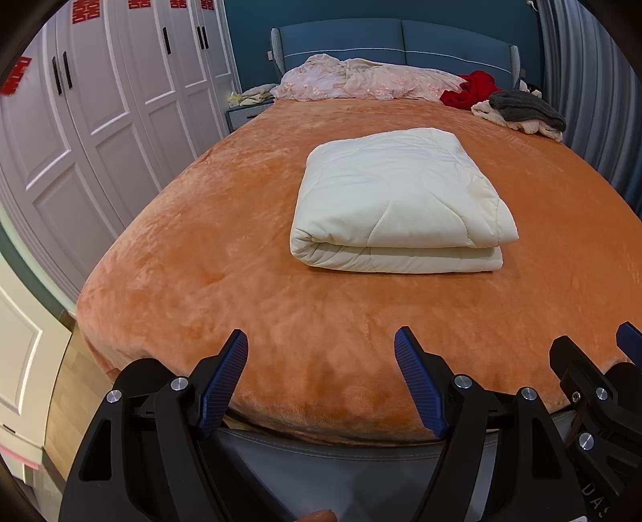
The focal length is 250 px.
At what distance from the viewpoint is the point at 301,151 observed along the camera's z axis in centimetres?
57.9

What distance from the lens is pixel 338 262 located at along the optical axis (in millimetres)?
271

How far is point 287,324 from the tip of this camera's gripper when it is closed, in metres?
0.124

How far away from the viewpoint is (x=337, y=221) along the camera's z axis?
0.784ft

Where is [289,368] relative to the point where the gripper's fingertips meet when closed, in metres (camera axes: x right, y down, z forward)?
(-0.031, 0.056, 0.087)

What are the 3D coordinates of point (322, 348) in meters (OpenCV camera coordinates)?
(0.000, 0.073, 0.226)

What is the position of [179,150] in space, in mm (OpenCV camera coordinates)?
(-879, -734, 1206)

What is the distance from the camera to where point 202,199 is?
0.461 m

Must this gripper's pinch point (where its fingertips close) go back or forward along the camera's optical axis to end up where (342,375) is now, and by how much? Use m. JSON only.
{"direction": "forward", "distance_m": 0.078}

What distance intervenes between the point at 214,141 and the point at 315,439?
6.318ft

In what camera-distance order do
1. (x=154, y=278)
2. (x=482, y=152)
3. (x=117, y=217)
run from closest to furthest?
(x=154, y=278) < (x=482, y=152) < (x=117, y=217)

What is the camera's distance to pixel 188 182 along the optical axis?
539 mm

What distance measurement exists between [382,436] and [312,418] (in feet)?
0.223

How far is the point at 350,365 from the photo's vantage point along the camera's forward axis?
21.3 centimetres

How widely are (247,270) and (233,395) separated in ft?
0.507

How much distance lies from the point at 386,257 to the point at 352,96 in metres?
1.291

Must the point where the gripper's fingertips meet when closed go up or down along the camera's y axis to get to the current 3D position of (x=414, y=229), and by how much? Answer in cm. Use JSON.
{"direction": "up", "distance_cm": 7.4}

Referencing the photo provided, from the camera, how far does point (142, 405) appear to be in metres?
0.063

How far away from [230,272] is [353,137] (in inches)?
21.09

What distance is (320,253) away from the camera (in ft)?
0.873

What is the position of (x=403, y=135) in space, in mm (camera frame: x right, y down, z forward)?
(128, -214, 338)

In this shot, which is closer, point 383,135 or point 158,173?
point 383,135

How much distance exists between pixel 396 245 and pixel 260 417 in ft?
0.730

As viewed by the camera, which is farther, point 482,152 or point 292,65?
point 292,65

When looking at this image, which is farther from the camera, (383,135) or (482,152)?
(482,152)

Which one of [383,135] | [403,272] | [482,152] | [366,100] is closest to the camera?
[403,272]

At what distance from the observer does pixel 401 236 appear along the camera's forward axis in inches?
9.14
